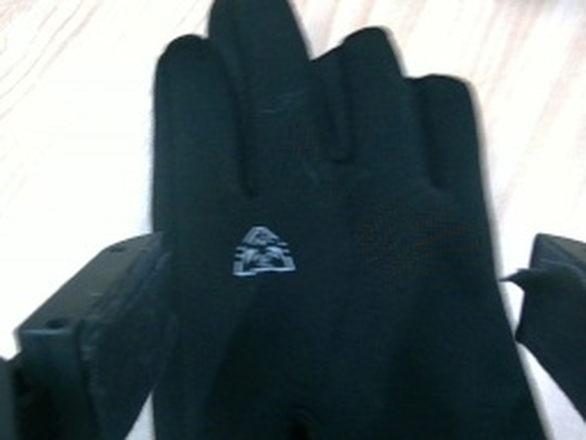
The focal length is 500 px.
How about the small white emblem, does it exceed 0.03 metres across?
no
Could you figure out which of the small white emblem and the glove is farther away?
small white emblem
